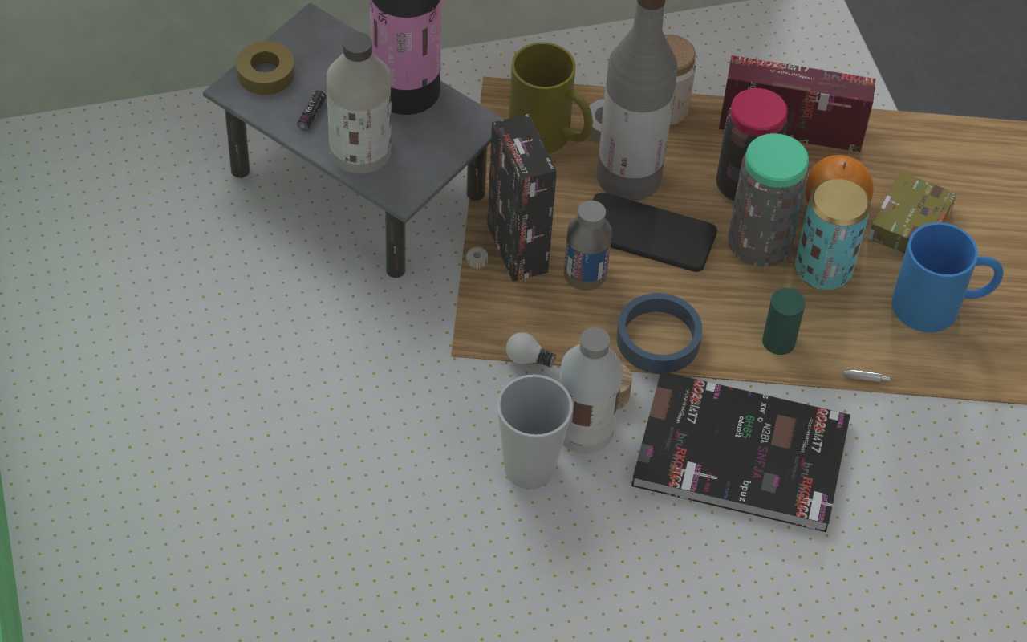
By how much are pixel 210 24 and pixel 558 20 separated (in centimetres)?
46.3

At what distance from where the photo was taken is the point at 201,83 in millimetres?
2757

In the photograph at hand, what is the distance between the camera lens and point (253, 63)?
2.397 metres

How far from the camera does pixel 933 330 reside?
2.375m

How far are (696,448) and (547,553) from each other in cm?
19.9

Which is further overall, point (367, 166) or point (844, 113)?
point (844, 113)

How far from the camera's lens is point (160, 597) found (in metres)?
2.144

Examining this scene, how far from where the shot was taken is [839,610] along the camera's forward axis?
2165 millimetres

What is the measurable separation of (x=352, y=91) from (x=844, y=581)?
2.331 ft

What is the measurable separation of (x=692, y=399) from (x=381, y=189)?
15.75 inches

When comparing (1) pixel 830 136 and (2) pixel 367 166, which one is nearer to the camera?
(2) pixel 367 166

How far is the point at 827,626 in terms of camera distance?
7.066 feet

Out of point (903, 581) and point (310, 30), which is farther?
point (310, 30)

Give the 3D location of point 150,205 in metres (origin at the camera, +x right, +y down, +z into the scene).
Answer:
(-0.412, -0.131, 2.445)

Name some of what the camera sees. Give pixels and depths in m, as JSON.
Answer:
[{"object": "jar", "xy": [768, 200], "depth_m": 2.325}, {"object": "plug", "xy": [865, 375], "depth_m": 2.326}]

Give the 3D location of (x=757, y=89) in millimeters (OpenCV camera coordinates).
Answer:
(272, -259, 2408)

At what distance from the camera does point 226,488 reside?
2.223 metres

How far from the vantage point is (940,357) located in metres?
2.358
